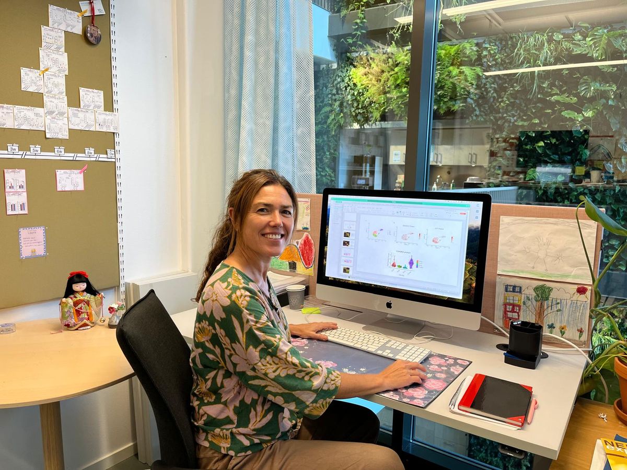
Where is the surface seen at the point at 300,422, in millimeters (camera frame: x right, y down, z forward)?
(-36, 507, 1246)

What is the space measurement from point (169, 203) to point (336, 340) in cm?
118

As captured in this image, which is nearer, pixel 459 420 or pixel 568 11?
pixel 459 420

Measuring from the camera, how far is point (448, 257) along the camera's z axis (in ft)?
4.62

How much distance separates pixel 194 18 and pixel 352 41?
76cm

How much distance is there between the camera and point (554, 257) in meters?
1.41

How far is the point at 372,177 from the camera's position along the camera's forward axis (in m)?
2.20

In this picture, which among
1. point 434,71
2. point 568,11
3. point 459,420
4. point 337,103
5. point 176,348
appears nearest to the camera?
point 459,420

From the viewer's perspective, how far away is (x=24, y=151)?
166 centimetres

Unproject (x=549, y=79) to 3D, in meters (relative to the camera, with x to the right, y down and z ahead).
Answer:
(0.87, -0.57, 1.69)

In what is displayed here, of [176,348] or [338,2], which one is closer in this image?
[176,348]

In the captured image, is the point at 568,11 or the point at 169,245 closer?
the point at 568,11

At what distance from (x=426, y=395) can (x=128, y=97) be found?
5.50ft

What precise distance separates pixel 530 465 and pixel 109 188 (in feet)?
6.85

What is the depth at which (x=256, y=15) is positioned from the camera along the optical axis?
2158 millimetres

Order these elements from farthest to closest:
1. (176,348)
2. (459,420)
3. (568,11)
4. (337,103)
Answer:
1. (337,103)
2. (568,11)
3. (176,348)
4. (459,420)

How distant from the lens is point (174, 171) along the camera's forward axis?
7.25 ft

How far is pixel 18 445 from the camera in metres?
1.74

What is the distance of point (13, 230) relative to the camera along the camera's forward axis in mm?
1666

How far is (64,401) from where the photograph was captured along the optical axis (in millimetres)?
1857

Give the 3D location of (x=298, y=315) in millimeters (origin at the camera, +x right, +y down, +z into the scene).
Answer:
(-58, 300, 1722)

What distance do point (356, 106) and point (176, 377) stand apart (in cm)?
157

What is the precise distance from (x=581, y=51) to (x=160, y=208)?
1819 mm
